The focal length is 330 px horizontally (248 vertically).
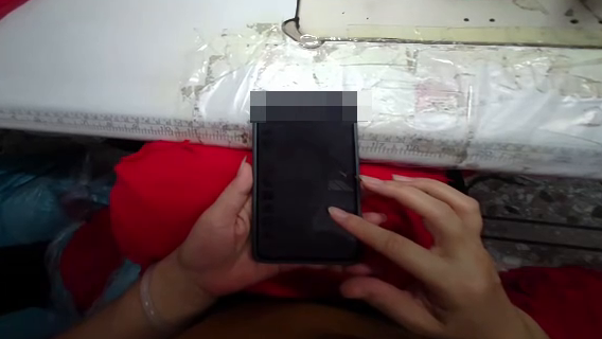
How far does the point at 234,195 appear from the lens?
25.0cm

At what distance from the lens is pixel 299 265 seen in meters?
0.289

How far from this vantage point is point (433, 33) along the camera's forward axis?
0.268m

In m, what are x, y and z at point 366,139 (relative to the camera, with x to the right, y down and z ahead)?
(0.050, -0.033, 0.276)

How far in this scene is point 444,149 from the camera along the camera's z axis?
0.927 feet

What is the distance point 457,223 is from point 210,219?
0.510 ft

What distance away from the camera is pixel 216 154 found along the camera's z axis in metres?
0.274

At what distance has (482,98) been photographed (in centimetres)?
27.1

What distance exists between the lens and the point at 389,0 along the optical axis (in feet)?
0.871

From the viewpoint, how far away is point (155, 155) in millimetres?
268

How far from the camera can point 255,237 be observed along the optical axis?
0.867 feet

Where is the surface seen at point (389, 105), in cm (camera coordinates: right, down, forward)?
(6.9, -6.8, 26.9)

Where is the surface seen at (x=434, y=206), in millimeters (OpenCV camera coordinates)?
(77, 26, 230)

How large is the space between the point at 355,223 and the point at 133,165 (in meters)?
0.181

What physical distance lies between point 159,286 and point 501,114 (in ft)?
1.016

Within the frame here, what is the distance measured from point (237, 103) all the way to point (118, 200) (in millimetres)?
150
